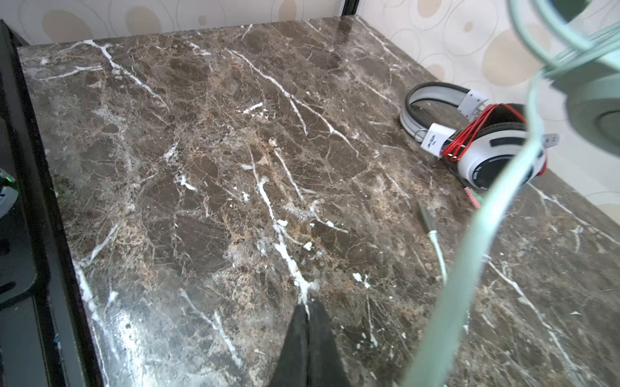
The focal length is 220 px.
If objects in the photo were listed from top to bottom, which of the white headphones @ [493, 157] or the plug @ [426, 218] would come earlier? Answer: The white headphones
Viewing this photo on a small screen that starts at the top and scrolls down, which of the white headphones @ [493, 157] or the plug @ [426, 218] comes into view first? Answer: The white headphones
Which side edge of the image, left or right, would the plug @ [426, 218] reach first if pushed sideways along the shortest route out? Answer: Right
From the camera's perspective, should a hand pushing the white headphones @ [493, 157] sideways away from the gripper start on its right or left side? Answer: Left
